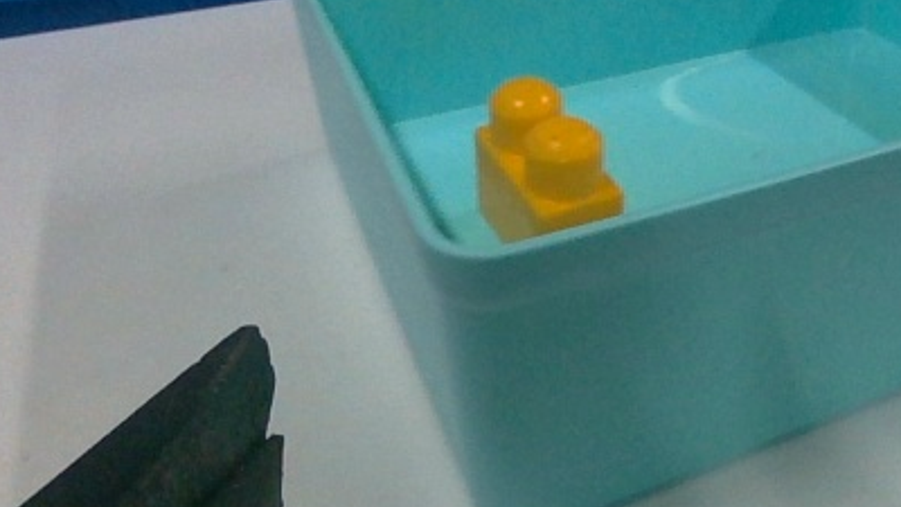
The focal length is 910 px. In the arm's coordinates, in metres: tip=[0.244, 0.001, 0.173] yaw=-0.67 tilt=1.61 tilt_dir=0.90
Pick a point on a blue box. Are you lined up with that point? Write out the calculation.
Blue box: at (780, 314)
Where the gripper would land if it went straight down: below the image
Gap right in the image ≈ 0.042 m
Gap up in the image ≈ 0.095 m
Image right, in the arm's axes = (cos(yaw), sin(yaw)) = (cos(-0.67), sin(-0.67)) = (0.784, -0.621)
Image up, in the arm's axes = (-sin(yaw), cos(yaw)) = (0.621, 0.784)
Move = gap right × image right + gap up × image up = 0.042 × (0.784, -0.621) + 0.095 × (0.621, 0.784) = (0.092, 0.048) m
New position = tip + move = (0.244, 0.001) + (0.092, 0.048) = (0.336, 0.049) m
Distance to move = √(0.092² + 0.048²) = 0.104 m
Lined up (within 0.02 m)? 0.104 ≥ 0.02, so no
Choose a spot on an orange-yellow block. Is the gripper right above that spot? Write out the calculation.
Orange-yellow block: at (546, 158)
Where the gripper would land if it went straight down: below the image
Gap right in the image ≈ -0.015 m
Gap up in the image ≈ 0.168 m
Image right, in the arm's axes = (cos(yaw), sin(yaw)) = (cos(-0.67), sin(-0.67)) = (0.784, -0.621)
Image up, in the arm's axes = (-sin(yaw), cos(yaw)) = (0.621, 0.784)
Move = gap right × image right + gap up × image up = -0.015 × (0.784, -0.621) + 0.168 × (0.621, 0.784) = (0.093, 0.141) m
New position = tip + move = (0.244, 0.001) + (0.093, 0.141) = (0.337, 0.142) m
Distance to move = √(0.093² + 0.141²) = 0.169 m
Lined up (within 0.02 m)? 0.169 ≥ 0.02, so no
